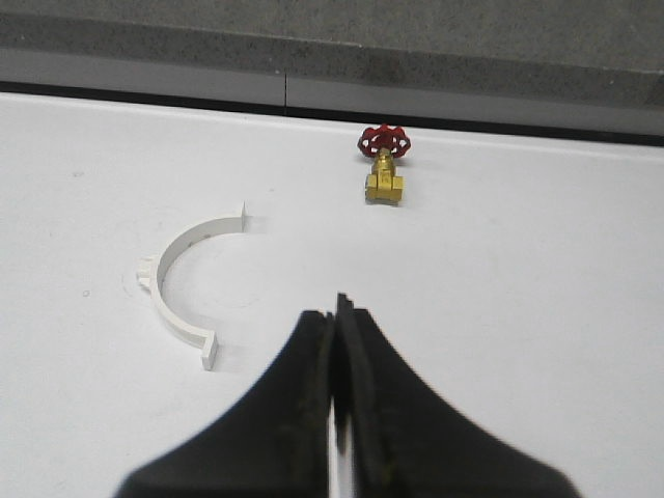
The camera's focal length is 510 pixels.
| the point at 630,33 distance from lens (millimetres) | 543 |
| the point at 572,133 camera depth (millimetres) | 571 |
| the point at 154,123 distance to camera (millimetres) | 544 |
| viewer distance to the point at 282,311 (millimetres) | 404 |
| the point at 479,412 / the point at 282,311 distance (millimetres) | 162 |
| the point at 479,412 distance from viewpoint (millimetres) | 359 |
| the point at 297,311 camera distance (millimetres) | 404 |
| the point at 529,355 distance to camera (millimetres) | 390 |
